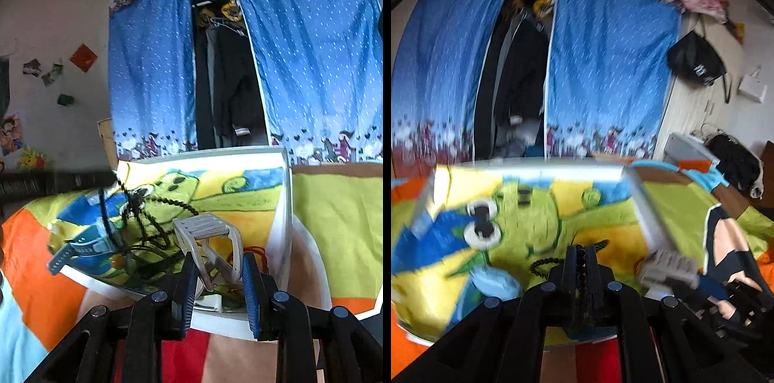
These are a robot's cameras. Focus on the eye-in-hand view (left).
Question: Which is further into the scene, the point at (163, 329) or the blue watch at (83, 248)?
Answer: blue watch at (83, 248)

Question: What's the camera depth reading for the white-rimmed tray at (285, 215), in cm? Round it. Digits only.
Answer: 19

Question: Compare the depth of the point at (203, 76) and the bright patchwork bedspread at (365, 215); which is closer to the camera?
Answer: bright patchwork bedspread at (365, 215)

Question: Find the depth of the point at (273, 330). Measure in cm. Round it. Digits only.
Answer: 6

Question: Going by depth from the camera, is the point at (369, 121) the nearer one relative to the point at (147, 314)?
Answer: no

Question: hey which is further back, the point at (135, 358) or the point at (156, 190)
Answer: point at (156, 190)

